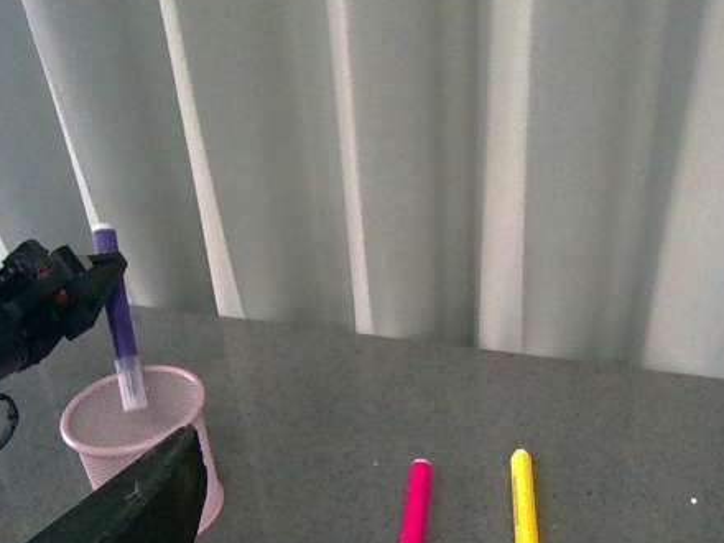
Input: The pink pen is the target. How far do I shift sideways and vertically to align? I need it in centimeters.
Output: left 0.2; down 28.8
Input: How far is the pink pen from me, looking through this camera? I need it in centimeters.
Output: 47.4
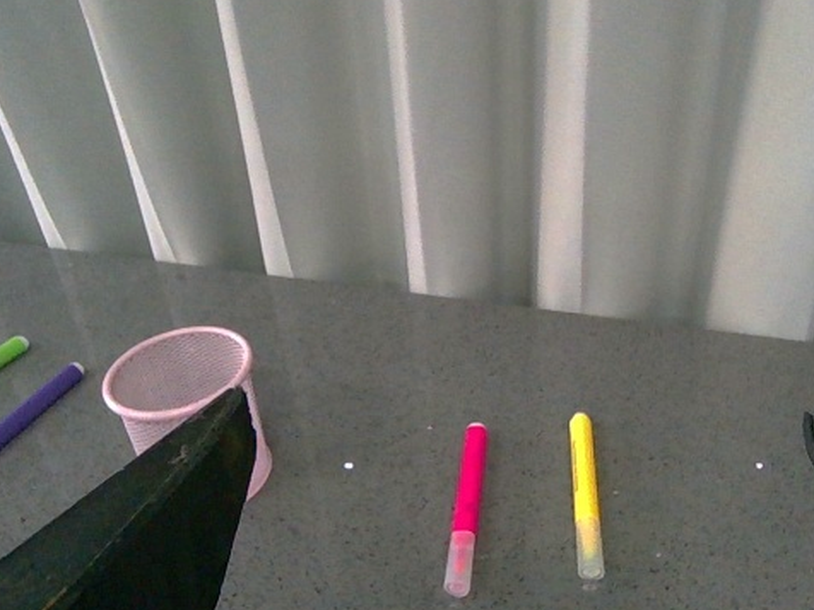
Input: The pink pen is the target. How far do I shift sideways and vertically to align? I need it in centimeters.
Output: left 0.5; down 28.9
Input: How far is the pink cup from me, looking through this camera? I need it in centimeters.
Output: 47.9
